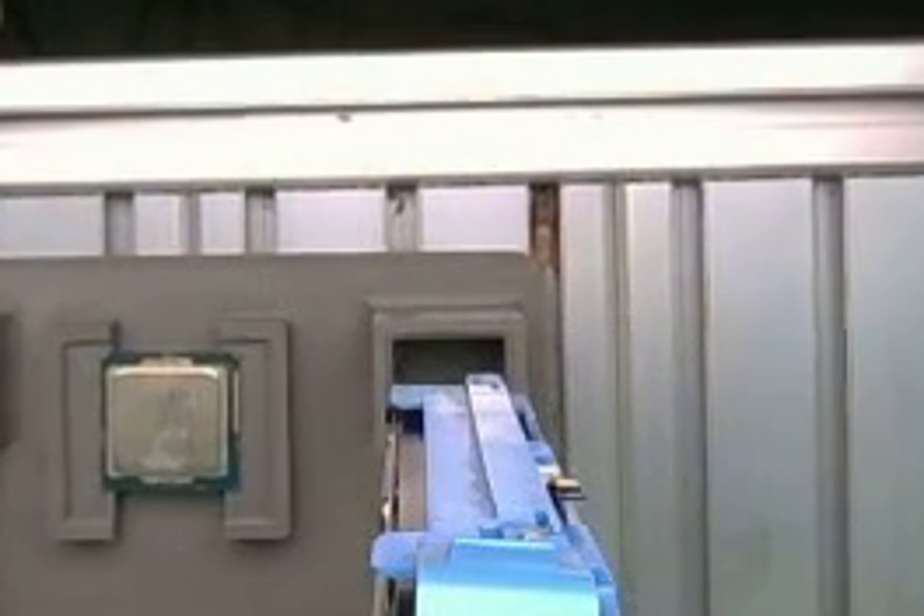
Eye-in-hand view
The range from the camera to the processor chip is 37.0 cm.
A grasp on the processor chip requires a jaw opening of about 3.4 cm.
